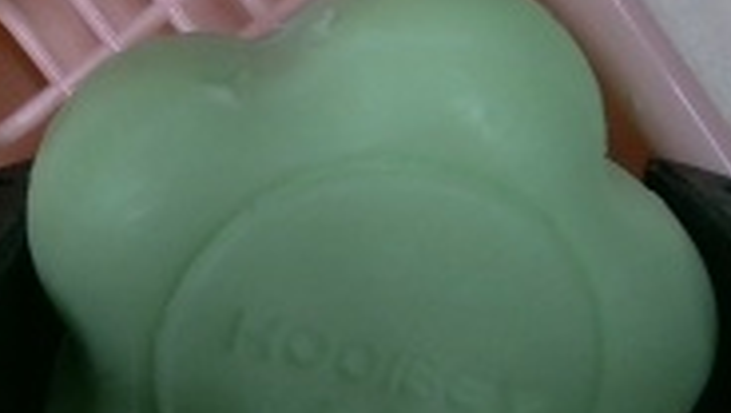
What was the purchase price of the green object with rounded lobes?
Cannot be determined from the photo.

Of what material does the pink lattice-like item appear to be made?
It appears to be plastic.

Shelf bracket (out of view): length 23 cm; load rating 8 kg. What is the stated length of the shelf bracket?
23 cm.

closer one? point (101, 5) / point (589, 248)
point (589, 248)

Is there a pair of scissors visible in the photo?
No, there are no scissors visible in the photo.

